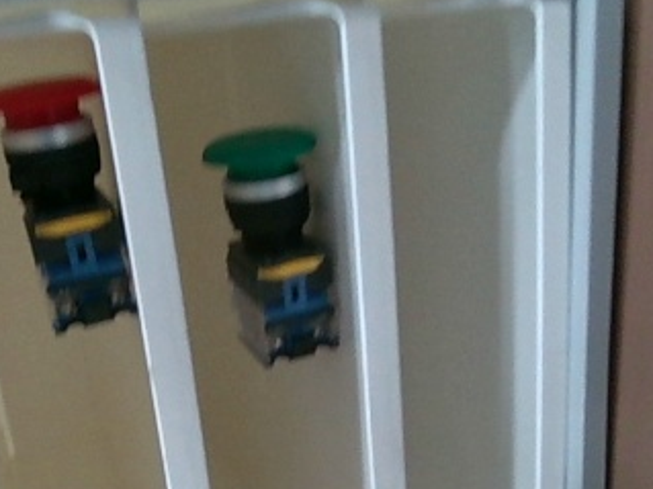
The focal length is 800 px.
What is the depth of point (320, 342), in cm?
28.9
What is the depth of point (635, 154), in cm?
25.7
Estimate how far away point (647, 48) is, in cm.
24.5
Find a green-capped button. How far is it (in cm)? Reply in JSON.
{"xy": [256, 154], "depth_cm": 25.9}
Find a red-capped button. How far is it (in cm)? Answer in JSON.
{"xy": [37, 103], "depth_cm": 24.0}
